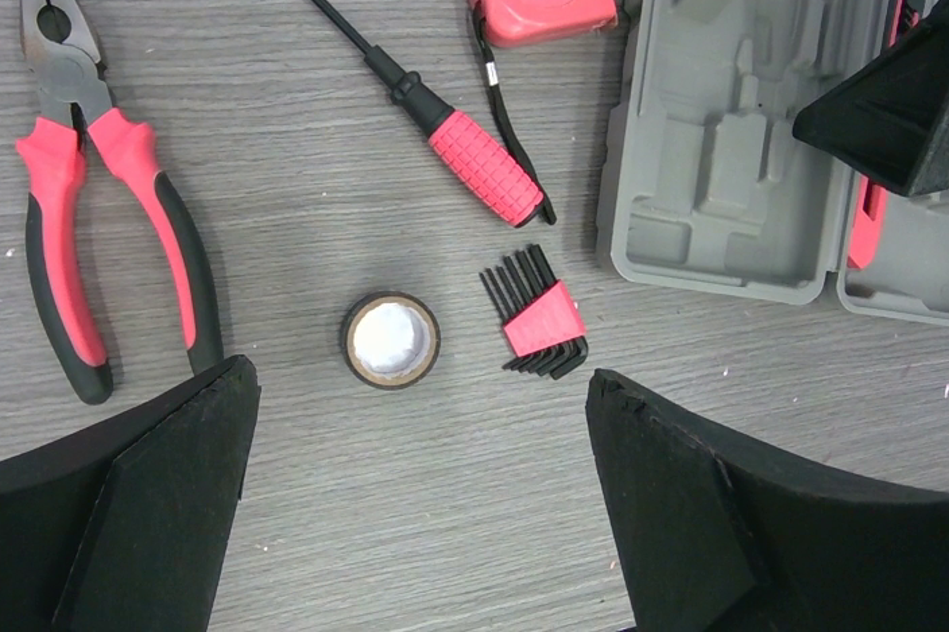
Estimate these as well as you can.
### Suppose the image is a map with north at the bottom. Is the screwdriver seen at (485,167) north of the pliers seen at (61,46)?
Yes.

### Would shifting the pliers seen at (61,46) to the left, in the camera's view, reduce its clearance from the screwdriver seen at (485,167)?
No.

### Packing a shelf left to right in the order shown in the photo, does the pliers seen at (61,46) go in after or before the screwdriver seen at (485,167)?
Before.

